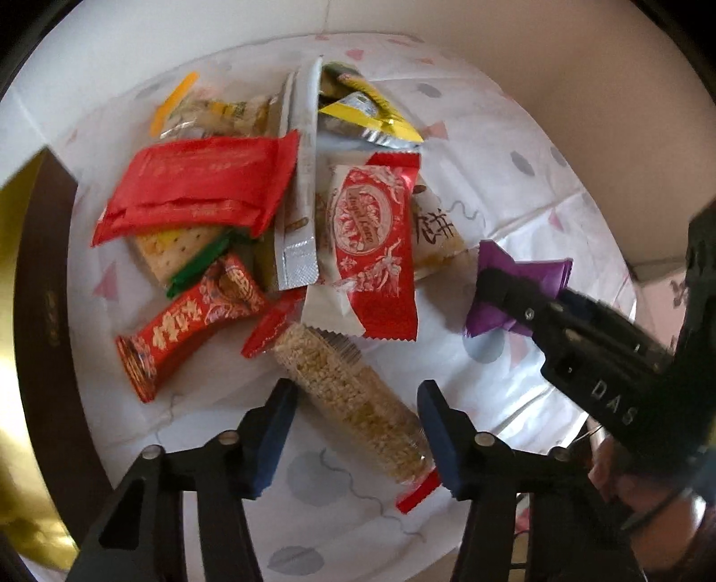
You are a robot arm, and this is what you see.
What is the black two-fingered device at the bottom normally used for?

Gripping and picking up objects

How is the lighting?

The lighting is soft and somewhat dim, with darker corners.

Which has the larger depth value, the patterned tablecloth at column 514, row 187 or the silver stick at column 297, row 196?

the patterned tablecloth

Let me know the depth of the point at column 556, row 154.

~20 centimetres

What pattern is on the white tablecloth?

It has gray dots, pink triangles and thin squiggly lines.

